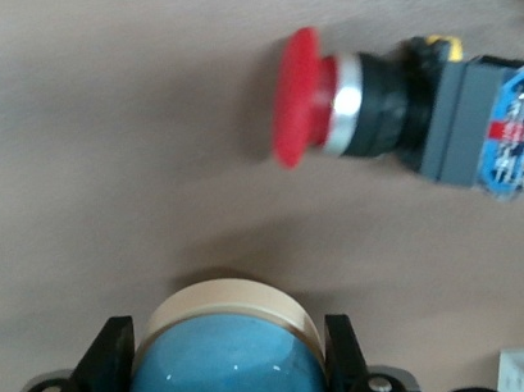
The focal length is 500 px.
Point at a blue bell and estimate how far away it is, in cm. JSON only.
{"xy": [224, 372], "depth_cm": 12.3}
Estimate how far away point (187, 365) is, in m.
0.125
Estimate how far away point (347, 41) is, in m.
0.150
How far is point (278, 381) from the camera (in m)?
0.124
